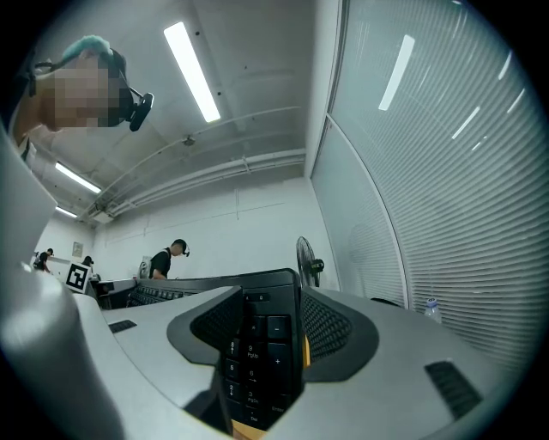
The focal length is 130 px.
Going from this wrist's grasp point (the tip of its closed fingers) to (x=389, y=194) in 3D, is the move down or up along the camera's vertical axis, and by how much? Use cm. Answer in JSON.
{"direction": "up", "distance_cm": 16.7}

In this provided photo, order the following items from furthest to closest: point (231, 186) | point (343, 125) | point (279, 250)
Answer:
point (231, 186) > point (279, 250) > point (343, 125)

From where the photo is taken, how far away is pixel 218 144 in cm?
140.9

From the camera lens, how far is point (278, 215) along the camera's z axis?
138.9 cm

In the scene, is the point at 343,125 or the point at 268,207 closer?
the point at 343,125

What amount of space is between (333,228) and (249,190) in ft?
3.43

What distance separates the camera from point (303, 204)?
1404mm

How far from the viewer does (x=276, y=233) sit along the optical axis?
133.1cm

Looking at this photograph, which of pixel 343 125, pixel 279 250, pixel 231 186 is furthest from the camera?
pixel 231 186

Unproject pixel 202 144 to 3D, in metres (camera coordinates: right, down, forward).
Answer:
(-0.929, -0.948, 1.371)

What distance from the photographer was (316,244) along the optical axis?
1267 mm

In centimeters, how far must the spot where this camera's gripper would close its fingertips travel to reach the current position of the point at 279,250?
120.4

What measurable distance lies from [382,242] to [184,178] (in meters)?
2.25

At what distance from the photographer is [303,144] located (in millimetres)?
1540

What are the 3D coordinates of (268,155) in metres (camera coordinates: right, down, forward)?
(-0.096, -0.789, 1.477)

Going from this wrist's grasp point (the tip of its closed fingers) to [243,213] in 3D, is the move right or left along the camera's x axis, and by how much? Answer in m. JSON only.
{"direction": "left", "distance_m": 0.367}

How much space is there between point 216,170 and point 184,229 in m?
0.89

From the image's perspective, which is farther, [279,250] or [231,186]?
[231,186]

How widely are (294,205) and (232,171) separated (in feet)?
2.94

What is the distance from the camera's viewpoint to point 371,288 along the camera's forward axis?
69.2 centimetres

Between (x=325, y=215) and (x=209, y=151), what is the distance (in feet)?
5.29

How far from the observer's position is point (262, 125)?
52.43 inches

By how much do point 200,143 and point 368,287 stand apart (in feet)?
7.27

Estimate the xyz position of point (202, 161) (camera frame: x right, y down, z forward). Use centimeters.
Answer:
(-100.7, -80.2, 156.7)

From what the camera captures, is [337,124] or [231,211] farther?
[231,211]

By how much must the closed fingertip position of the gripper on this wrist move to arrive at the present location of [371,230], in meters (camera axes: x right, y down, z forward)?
(0.563, 0.008, 0.547)

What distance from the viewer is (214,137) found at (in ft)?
4.40
